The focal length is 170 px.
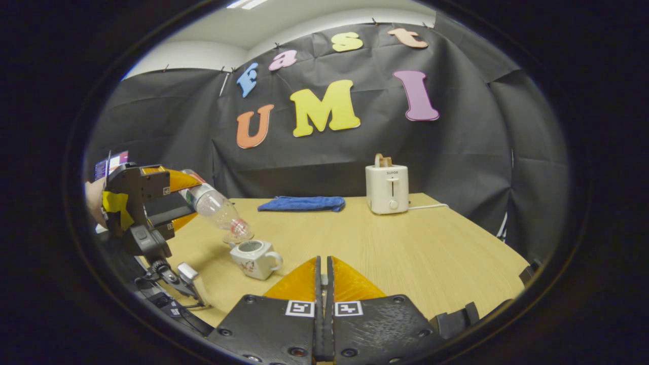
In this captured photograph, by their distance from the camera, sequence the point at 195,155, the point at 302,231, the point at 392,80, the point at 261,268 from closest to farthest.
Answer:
the point at 261,268 → the point at 302,231 → the point at 392,80 → the point at 195,155

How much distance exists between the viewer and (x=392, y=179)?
0.437m

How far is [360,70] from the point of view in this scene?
0.594 metres

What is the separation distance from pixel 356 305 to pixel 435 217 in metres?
0.438

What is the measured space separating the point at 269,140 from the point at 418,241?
87.3 centimetres

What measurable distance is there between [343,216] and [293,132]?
0.554m

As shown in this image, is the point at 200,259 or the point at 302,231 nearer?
the point at 200,259

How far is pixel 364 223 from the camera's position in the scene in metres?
0.423

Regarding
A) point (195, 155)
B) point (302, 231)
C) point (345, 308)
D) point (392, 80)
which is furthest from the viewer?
point (195, 155)

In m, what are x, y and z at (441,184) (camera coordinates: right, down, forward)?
(0.491, -0.012, 0.562)

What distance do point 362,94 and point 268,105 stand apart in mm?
576

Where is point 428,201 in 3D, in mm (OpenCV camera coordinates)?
(393, 62, 532)

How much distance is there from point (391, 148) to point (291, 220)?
19.72 inches

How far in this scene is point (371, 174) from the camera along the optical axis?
49.3 centimetres

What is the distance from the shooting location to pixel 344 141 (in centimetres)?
68.7

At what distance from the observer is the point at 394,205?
44.6cm

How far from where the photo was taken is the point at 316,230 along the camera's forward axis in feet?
1.360

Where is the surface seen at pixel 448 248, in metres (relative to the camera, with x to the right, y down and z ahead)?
(0.235, 0.133, 0.223)

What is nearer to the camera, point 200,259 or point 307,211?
point 200,259

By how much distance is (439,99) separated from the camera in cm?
45.8

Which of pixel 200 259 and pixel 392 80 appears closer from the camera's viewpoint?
pixel 200 259

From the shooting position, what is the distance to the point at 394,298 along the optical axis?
6.2cm

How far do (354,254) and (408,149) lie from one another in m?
0.530
